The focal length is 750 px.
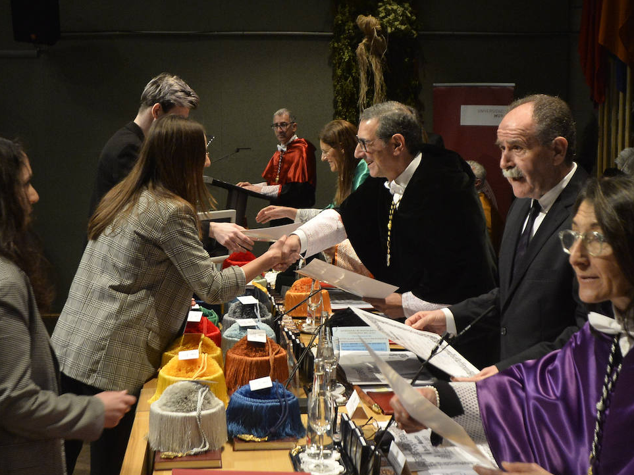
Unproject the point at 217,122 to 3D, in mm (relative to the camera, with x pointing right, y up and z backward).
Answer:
(-1044, 1213, -7880)

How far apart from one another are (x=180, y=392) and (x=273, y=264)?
1.14 meters

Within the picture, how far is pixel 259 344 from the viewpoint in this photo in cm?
225

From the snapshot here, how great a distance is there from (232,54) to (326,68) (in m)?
0.99

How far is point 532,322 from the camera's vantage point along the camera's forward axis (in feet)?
6.88

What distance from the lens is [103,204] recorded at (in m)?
2.43

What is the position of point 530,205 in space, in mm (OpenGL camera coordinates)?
(654, 98, -2302)

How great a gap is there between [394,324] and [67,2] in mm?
6833

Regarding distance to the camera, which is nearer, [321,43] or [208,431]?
[208,431]

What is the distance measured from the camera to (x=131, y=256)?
227cm

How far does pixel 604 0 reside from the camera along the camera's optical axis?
616 centimetres

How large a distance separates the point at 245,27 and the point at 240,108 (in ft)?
2.73

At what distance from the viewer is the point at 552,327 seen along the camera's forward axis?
2064mm

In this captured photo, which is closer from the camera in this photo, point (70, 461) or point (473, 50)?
point (70, 461)

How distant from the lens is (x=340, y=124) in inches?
193

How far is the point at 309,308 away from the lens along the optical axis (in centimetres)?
287

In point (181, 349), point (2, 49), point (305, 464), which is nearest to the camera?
point (305, 464)

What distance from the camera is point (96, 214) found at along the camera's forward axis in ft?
7.95

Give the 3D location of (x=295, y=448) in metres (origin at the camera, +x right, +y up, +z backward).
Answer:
(-0.05, -0.52, -1.86)

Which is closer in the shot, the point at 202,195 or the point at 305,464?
the point at 305,464

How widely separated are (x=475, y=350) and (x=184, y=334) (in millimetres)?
1096

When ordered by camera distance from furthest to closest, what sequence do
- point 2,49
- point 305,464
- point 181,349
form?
point 2,49 → point 181,349 → point 305,464

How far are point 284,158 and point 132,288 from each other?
189 inches
